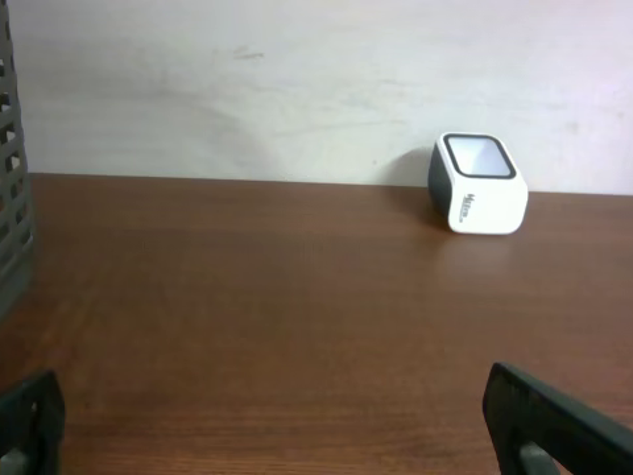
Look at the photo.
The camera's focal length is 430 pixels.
larger camera distance the surface at (164, 397) or the surface at (329, 60):
The surface at (329, 60).
depth reading for the surface at (417, 93):
58.4 centimetres.
range to the surface at (277, 368):
32.2 centimetres.
range to the surface at (77, 298):
36.3 centimetres.
distance between the surface at (329, 60) and the surface at (277, 368):
40.3 centimetres.
nearer to lens (the surface at (209, 168) / the surface at (590, 305)):
The surface at (590, 305).
distance between the surface at (590, 305) and the surface at (164, 397):
39.6 centimetres.
